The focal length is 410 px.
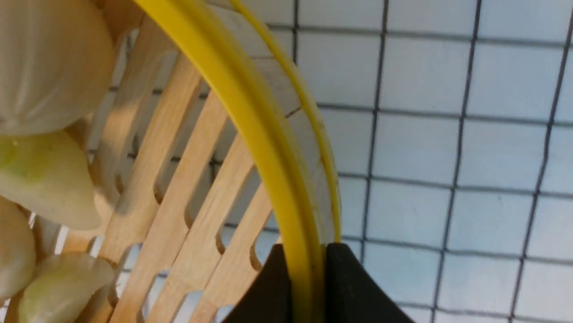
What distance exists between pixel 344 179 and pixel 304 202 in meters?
0.159

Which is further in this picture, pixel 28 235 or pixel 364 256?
pixel 364 256

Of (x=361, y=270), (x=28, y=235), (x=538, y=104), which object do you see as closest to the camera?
(x=361, y=270)

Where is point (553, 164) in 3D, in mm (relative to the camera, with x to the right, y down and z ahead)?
(142, -2, 225)

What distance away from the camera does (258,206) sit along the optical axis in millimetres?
132

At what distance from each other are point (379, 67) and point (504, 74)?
6.5 centimetres

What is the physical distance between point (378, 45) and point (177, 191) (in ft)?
0.455

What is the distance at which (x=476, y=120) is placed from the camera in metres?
0.222

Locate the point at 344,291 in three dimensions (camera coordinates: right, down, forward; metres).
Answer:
(0.011, 0.027, 0.088)

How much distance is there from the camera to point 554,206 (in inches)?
9.05

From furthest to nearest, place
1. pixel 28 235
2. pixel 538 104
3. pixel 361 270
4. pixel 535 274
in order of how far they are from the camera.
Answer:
pixel 535 274
pixel 538 104
pixel 28 235
pixel 361 270

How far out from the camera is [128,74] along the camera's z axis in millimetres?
126

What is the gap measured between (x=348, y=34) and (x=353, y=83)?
0.026 metres

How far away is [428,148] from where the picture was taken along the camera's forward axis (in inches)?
9.03

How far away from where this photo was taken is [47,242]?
0.150 meters

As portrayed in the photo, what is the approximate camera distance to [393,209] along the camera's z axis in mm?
241

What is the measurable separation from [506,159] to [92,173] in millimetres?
206

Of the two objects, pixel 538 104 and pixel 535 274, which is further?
pixel 535 274

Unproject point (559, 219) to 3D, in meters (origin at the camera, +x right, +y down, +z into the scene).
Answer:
(0.150, 0.029, 0.231)

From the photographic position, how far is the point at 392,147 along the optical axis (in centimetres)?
23.2

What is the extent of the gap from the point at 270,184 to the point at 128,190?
77 millimetres

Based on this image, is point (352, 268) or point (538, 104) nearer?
point (352, 268)

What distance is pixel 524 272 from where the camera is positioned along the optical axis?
0.793ft
